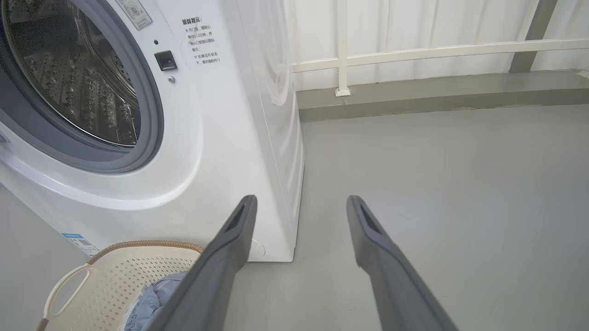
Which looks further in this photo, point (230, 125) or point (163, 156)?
point (163, 156)

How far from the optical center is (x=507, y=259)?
0.442 m

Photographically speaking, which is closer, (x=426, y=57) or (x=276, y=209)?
(x=276, y=209)

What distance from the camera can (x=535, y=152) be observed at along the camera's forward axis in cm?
66.8

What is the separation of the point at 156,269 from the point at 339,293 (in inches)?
15.87

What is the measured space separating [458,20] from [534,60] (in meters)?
0.446

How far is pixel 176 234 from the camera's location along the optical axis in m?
0.471

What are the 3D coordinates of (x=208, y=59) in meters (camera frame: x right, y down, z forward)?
(-0.092, -0.114, 0.248)

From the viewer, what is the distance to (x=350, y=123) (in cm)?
98.8

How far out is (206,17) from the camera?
22.2 cm

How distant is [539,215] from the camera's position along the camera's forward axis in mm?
503

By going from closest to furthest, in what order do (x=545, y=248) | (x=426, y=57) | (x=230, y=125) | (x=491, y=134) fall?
(x=230, y=125) < (x=545, y=248) < (x=491, y=134) < (x=426, y=57)

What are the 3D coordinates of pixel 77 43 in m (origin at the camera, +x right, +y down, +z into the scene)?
(-0.499, -0.281, 0.506)

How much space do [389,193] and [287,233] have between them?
342 mm

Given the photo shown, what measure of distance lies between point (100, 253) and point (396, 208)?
2.244 feet

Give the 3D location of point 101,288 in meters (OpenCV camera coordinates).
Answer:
(-0.394, 0.256, 0.456)

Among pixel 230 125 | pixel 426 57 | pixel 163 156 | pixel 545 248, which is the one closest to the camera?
pixel 230 125

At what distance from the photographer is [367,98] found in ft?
3.344

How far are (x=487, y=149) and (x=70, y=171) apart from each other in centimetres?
109.3

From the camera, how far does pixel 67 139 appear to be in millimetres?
404

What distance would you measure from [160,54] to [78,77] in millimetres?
401

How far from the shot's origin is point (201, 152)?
331 mm

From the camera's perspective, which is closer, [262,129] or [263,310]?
[262,129]
